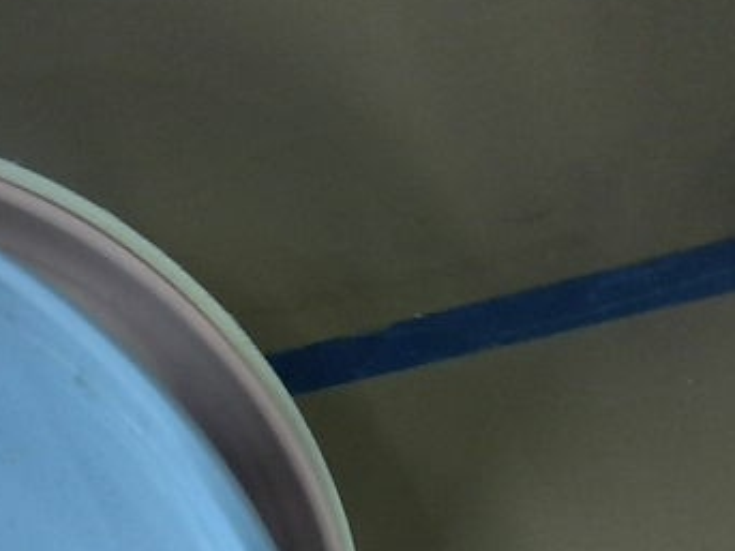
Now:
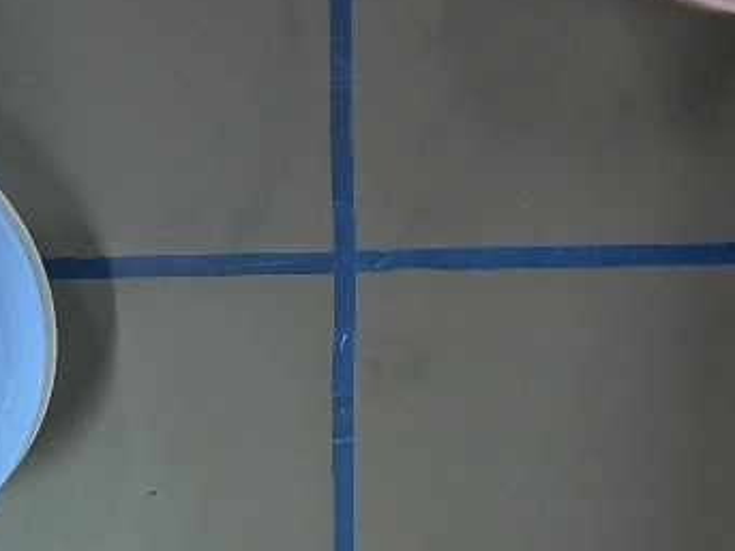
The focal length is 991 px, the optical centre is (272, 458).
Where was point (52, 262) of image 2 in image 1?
[293, 358]
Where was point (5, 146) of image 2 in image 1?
[131, 124]
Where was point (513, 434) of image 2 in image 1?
out of view
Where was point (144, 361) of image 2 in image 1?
[541, 527]
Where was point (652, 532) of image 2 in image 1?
out of view
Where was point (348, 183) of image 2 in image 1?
out of view
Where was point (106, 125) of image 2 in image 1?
[354, 5]
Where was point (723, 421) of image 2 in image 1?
out of view
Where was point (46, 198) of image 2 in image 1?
[248, 219]
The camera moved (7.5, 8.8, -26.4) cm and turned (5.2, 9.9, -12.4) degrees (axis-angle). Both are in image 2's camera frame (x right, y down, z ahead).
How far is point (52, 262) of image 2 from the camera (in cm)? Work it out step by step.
Same point in image 1: (293, 358)
Lens distortion: small
With the camera's turn undone = (293, 358) rotated by (-5.2, -9.9, 12.4) degrees = (134, 436)
Disparity in y = 436 − 262 = 174 px
Pixels from centre = 436 − 458 = -22 px
Depth = (focal length × move down − pixels from centre × move ahead) / disparity = (991 × 8.8 − (-22) × (-26.4)) / 174 = (8720.8 − 580.8) / 174 = 8140 / 174 = 46.8 cm
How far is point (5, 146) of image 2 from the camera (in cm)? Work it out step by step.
Same point in image 1: (131, 124)
Lens distortion: small
With the camera's turn undone = (131, 124) rotated by (-5.2, -9.9, 12.4) degrees = (25, 171)
Disparity in y = 171 − 146 = 25 px
Pixels from centre = 171 − 458 = -287 px
Depth = (focal length × move down − pixels from centre × move ahead) / disparity = (991 × 8.8 − (-287) × (-26.4)) / 25 = (8720.8 − 7576.8) / 25 = 1144 / 25 = 45.8 cm
